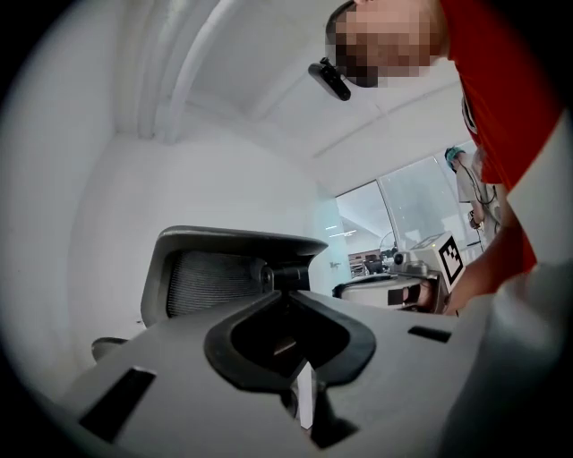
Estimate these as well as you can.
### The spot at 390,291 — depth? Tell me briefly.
It's roughly 12.9 cm from the lens.

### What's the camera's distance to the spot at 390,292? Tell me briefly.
It's 12.9 cm away.

